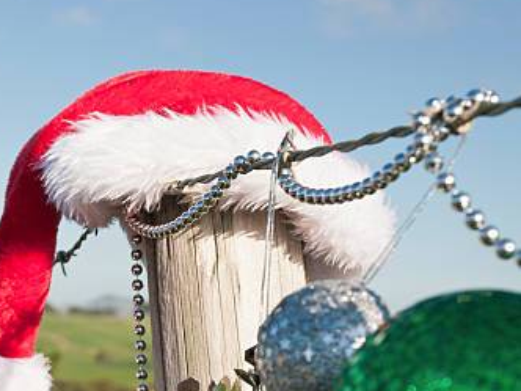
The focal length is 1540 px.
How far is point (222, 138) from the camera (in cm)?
117.7
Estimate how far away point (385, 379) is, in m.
0.854
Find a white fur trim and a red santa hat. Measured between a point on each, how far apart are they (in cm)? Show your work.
White fur trim: at (201, 148), depth ~ 117.3 cm
Red santa hat: at (123, 181), depth ~ 118.3 cm
Difference across the image ~ 6.5 cm
Depth difference = 118.3 - 117.3 = 1.0 cm
Total distance = sqrt(difference across the image**2 + depth difference**2) = sqrt(6.5**2 + 1.0**2) = 6.6 cm
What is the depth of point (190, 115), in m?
1.200
